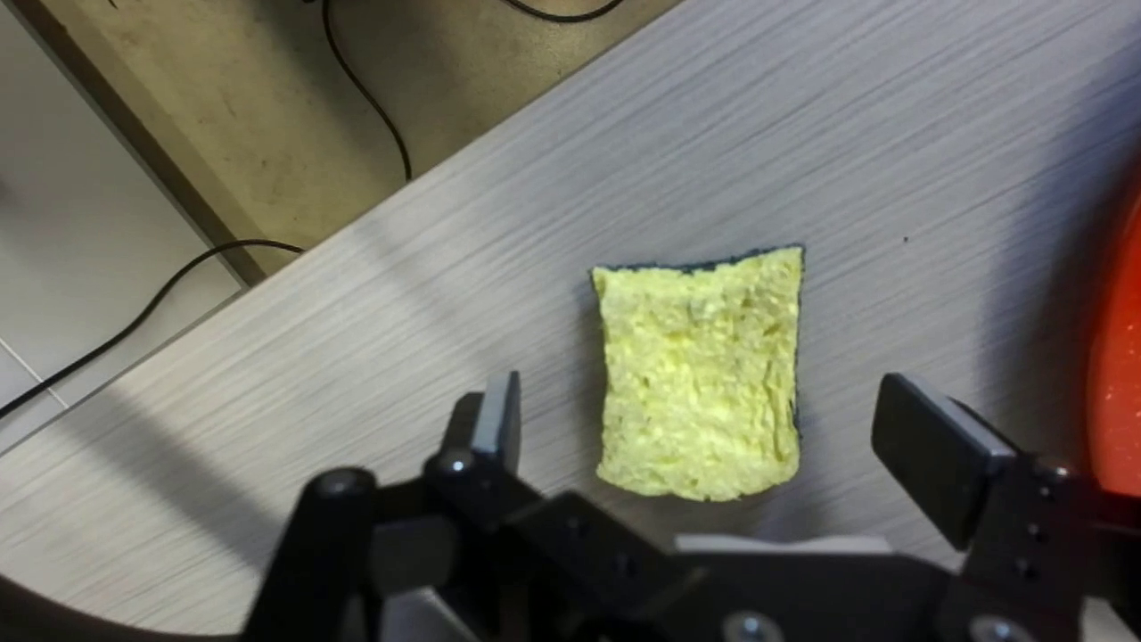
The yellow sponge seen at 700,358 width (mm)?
Somewhere near 46 millimeters.
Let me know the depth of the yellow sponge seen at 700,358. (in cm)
Estimated at 16.2 centimeters.
